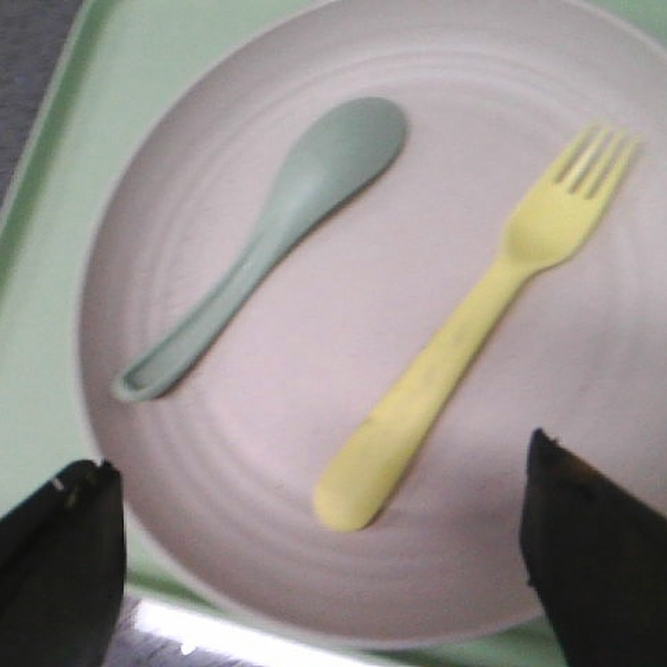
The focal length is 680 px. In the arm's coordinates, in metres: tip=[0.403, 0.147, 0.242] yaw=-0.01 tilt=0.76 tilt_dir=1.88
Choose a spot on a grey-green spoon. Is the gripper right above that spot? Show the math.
Grey-green spoon: pixel (356, 139)
Where the gripper would land: (423, 535)
Offset right in the picture ≈ -0.012 m
Offset up in the picture ≈ 0.141 m
Picture right, in the arm's axes = (cos(yaw), sin(yaw)) = (cos(-0.01), sin(-0.01)) = (1.000, -0.010)
Picture up, in the arm's axes = (-sin(yaw), cos(yaw)) = (0.010, 1.000)
Move = offset right · picture right + offset up · picture up = -0.012 · (1.000, -0.010) + 0.141 · (0.010, 1.000) = (-0.011, 0.141) m
Target = tip + move = (0.403, 0.147) + (-0.011, 0.141) = (0.392, 0.288) m
Distance to move = √((-0.011)² + 0.141²) = 0.141 m
Lined up (within 0.02 m)? 0.141 ≥ 0.02, so no
